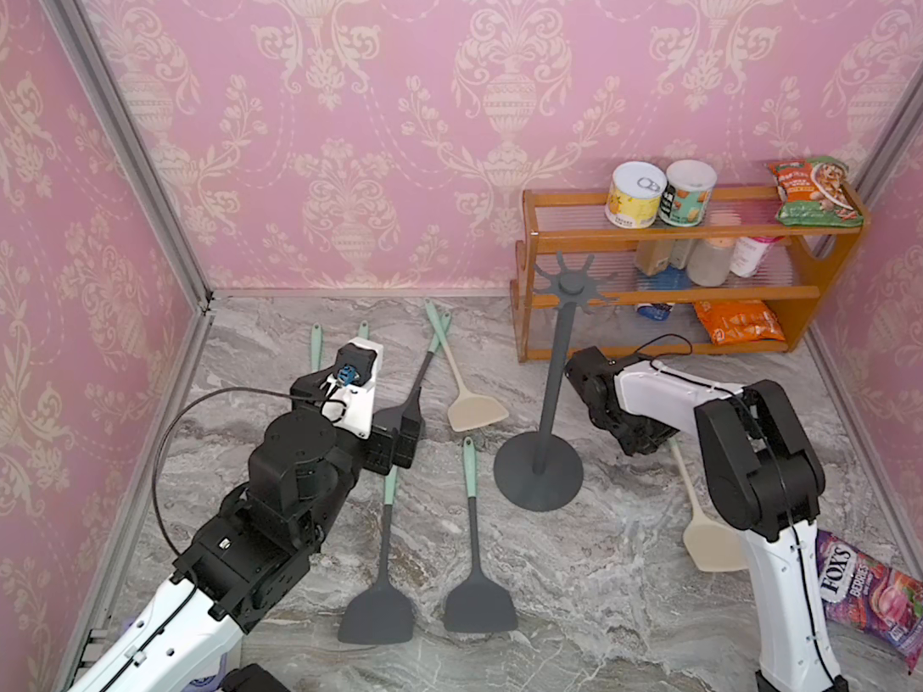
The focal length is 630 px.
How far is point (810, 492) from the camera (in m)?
0.605
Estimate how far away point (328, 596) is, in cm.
86.9
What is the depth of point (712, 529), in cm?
92.1
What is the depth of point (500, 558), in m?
0.899
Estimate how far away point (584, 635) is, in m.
0.833
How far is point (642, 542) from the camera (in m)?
0.917
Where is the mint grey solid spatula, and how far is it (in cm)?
(483, 604), 83.5 cm
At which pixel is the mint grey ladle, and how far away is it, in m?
(381, 613), 0.855 m
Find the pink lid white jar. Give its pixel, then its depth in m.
(710, 261), 1.010 m
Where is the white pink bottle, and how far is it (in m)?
(750, 250), 0.985 m
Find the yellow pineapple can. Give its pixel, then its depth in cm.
(633, 202), 87.7 cm
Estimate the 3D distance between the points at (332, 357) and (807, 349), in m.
0.862
